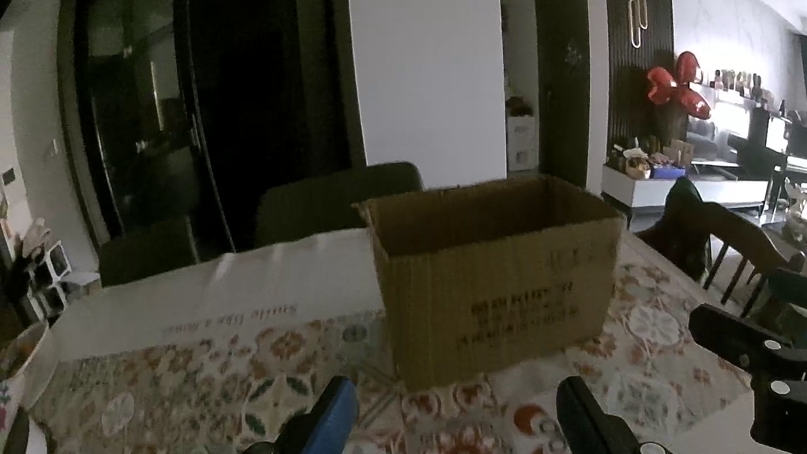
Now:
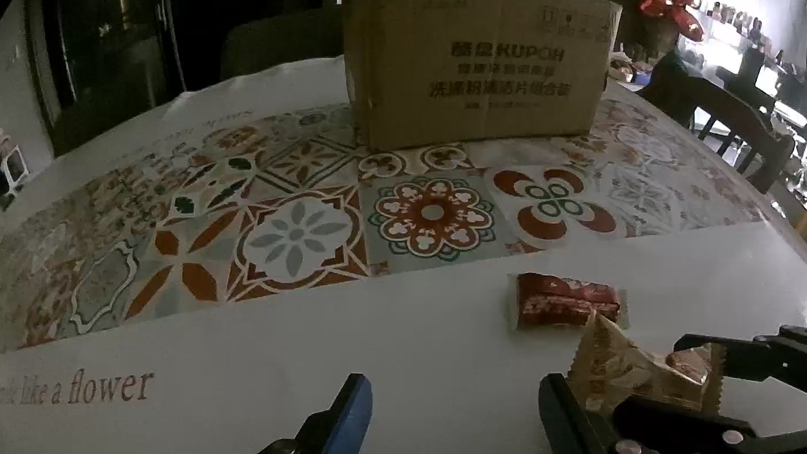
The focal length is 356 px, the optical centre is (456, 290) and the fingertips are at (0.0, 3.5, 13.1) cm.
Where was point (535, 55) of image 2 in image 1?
[546, 294]
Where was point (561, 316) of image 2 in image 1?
out of view
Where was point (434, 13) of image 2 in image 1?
[453, 286]
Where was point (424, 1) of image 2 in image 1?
[444, 278]
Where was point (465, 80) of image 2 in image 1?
[485, 330]
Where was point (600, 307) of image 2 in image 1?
out of view
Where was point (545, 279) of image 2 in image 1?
out of view
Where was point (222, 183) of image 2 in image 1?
[286, 407]
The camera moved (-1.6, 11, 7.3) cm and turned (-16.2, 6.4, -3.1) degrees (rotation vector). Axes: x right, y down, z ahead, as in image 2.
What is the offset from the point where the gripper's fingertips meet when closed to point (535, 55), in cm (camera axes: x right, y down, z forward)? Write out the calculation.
Same point in image 1: (546, 294)
Lens distortion: too large to triangulate
Depth ≈ 23.9 cm
Right of the camera ≈ 6.5 cm
Down from the camera ≈ -19.2 cm
Offset = (right, down, depth) − fingertips = (6.5, -19.2, 23.9) − (0.0, 3.5, 13.1) = (6.5, -22.7, 10.8) cm
Between the fingers? no
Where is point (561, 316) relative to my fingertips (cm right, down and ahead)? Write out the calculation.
Same point in image 1: out of view, so can't triangulate
Depth ≈ 16.3 cm
Right of the camera ≈ 5.0 cm
Down from the camera ≈ 1.2 cm
Offset = (right, down, depth) − fingertips = (5.0, 1.2, 16.3) − (0.0, 3.5, 13.1) = (5.0, -2.3, 3.2) cm
Between the fingers? no
